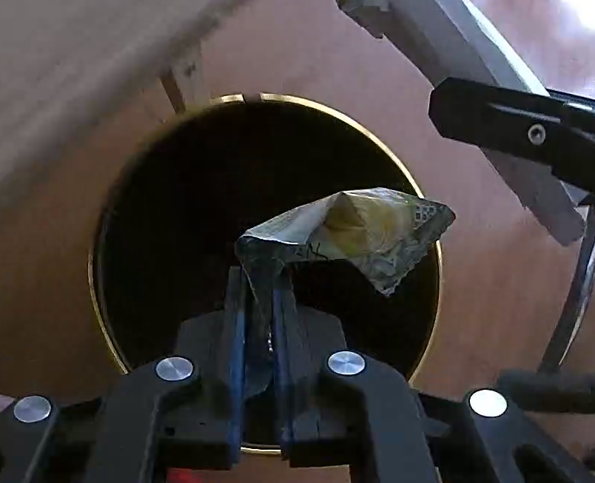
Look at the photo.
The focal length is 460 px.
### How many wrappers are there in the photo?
There is one wrapper.

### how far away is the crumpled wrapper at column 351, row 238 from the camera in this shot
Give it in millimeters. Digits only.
126

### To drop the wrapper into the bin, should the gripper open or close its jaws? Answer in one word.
Open

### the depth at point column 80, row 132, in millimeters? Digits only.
94

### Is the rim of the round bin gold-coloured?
Yes, the bin has a gold-coloured rim.

